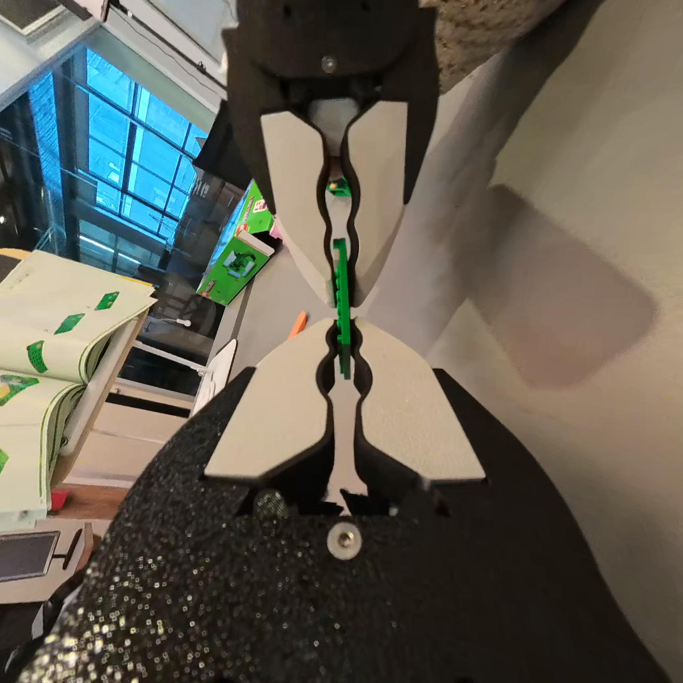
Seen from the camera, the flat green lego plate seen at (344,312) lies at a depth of 12.1cm.
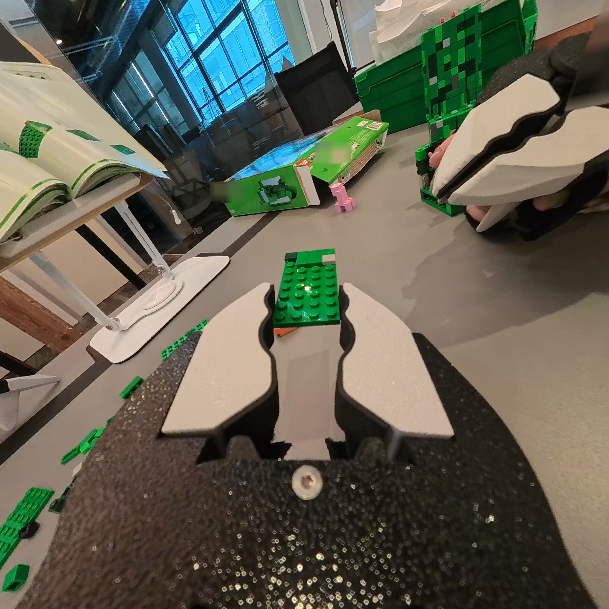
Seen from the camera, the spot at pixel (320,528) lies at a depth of 4.4cm.
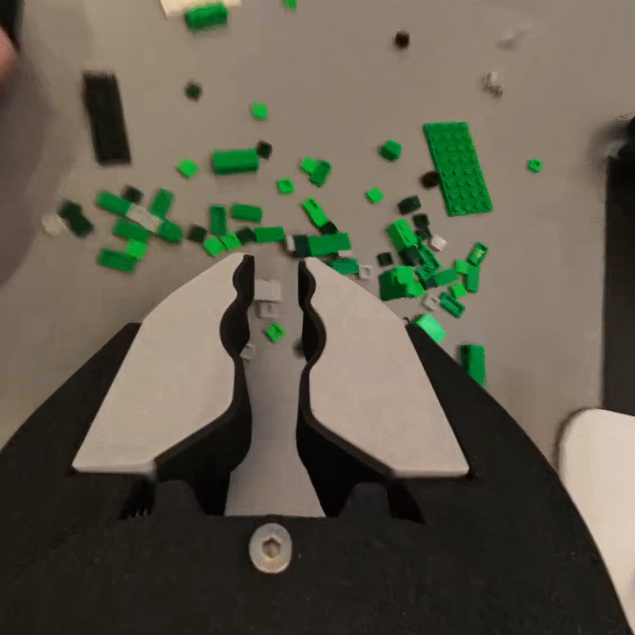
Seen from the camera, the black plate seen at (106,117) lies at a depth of 17.3cm.
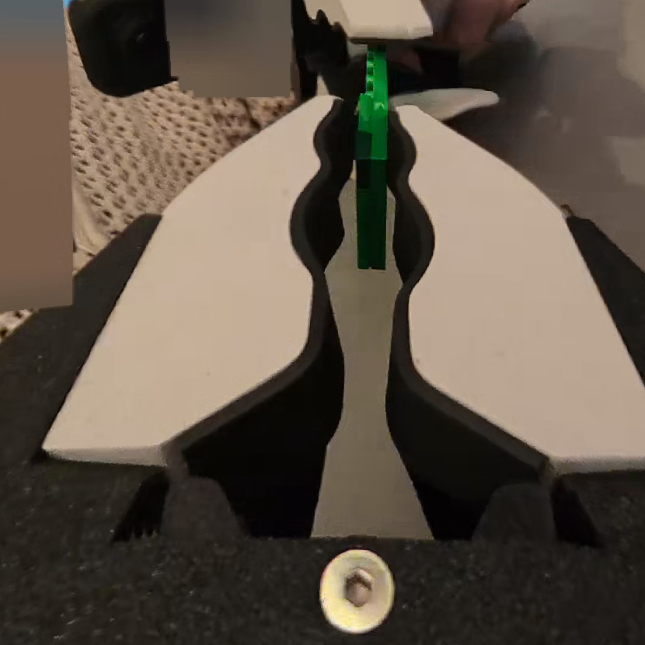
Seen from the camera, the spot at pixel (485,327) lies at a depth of 7.8cm.
